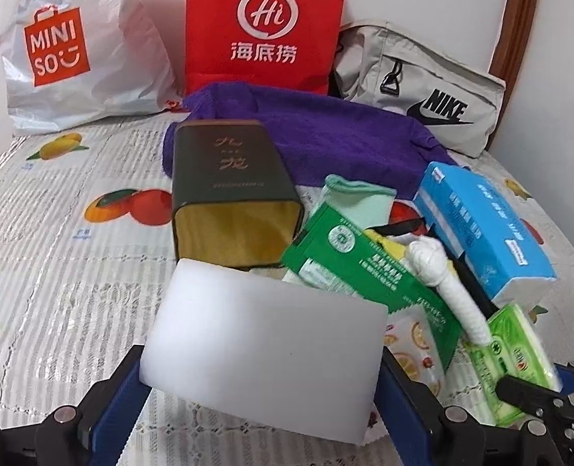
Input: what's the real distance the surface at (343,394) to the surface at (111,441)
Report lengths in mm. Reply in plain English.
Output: The direct distance between the surface at (343,394) and the surface at (111,441) works out to 71 mm.
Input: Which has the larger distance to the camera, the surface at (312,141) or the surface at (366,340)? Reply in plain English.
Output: Measured from the camera, the farther of the surface at (312,141) and the surface at (366,340) is the surface at (312,141).
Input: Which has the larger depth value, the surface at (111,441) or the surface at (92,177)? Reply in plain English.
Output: When the surface at (111,441) and the surface at (92,177) are compared by camera distance, the farther is the surface at (92,177).
